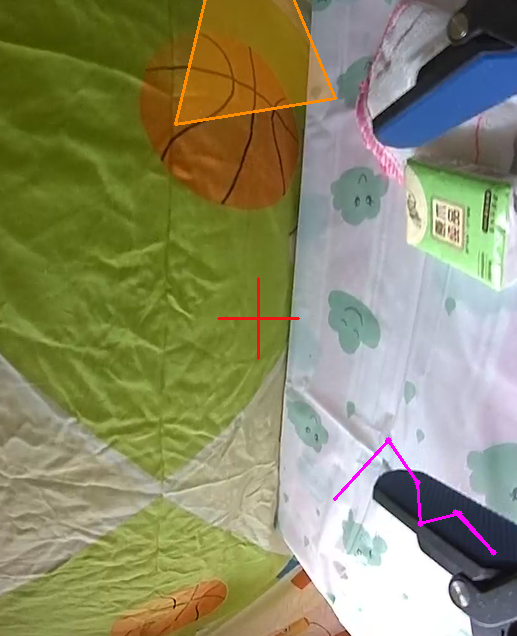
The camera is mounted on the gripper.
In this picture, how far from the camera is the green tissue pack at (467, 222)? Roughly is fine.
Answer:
0.15m.
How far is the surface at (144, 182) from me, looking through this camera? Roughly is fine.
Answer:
0.25m.
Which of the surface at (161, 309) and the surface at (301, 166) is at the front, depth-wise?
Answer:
The surface at (161, 309) is closest.
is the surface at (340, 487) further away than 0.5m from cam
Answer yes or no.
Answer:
No.
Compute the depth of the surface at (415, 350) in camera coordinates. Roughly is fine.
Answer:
0.23m, roughly.
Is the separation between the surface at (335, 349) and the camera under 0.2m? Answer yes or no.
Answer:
No.
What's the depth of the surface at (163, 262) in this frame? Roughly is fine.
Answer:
About 0.27m from the camera.
